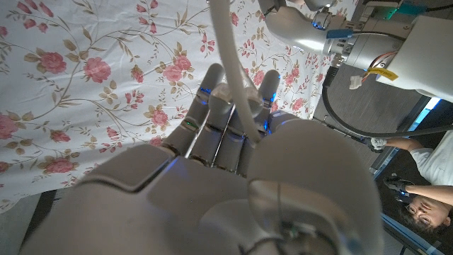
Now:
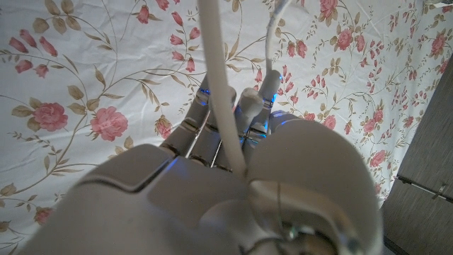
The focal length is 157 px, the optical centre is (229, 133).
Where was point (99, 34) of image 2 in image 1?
[83, 1]
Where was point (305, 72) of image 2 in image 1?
[238, 37]
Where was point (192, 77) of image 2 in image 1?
[155, 37]
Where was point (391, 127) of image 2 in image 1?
[306, 81]
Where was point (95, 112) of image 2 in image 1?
[86, 61]
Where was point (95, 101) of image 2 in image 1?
[85, 52]
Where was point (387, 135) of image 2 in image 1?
[303, 87]
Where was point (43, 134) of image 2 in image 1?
[49, 76]
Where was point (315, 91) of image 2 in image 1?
[247, 52]
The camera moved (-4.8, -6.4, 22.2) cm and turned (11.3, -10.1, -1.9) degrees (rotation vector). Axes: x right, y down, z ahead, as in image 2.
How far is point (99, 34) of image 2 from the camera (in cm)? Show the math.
Match in image 1: (83, 1)
Lens distortion: small, but non-square pixels can throw off triangulation
Depth: about 26.8 cm
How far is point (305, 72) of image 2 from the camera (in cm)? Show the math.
Match in image 1: (238, 37)
Lens distortion: small, but non-square pixels can throw off triangulation
Depth: about 42.5 cm
